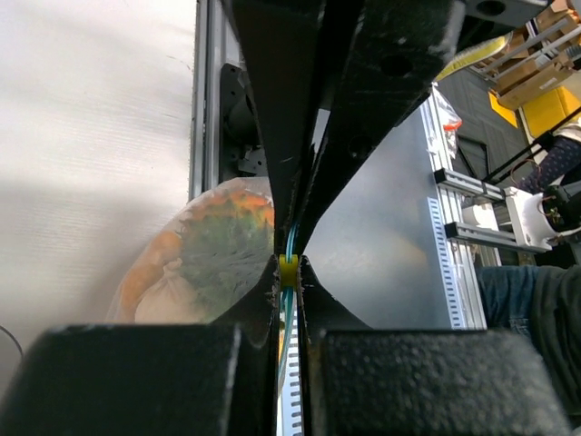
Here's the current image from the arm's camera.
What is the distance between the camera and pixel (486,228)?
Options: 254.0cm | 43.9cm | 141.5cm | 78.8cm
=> 78.8cm
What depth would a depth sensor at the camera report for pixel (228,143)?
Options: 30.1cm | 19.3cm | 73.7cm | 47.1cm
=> 47.1cm
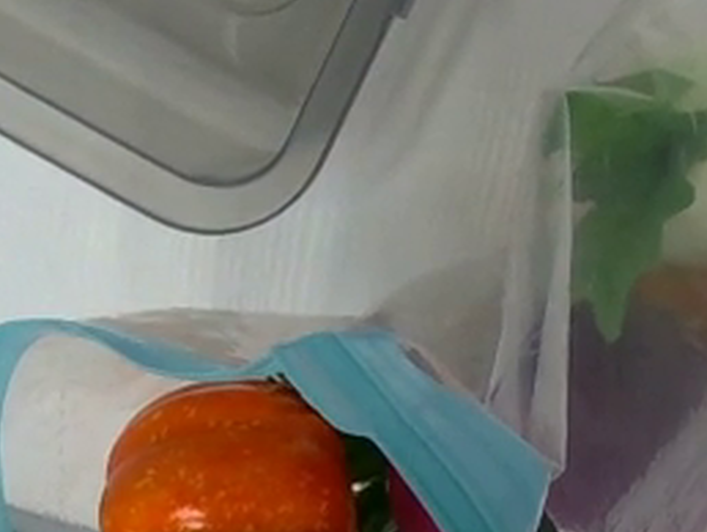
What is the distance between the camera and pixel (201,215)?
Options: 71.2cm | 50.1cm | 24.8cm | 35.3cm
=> 35.3cm
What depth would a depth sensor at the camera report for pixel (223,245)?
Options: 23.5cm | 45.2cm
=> 45.2cm
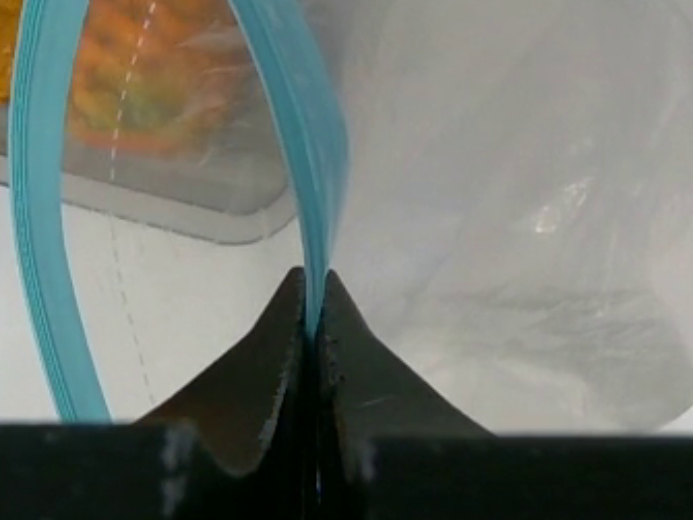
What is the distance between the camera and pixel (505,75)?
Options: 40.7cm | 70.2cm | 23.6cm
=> 40.7cm
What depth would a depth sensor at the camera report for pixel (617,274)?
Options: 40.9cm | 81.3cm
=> 40.9cm
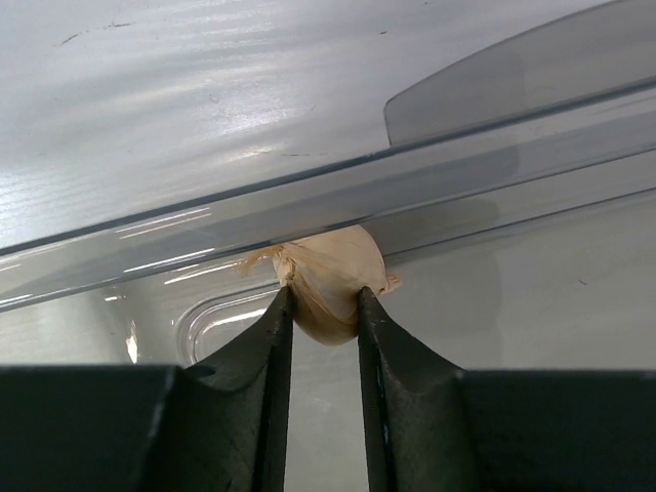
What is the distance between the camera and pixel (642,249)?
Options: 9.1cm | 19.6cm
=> 19.6cm
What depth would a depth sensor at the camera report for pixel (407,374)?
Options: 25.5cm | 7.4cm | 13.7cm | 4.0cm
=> 7.4cm
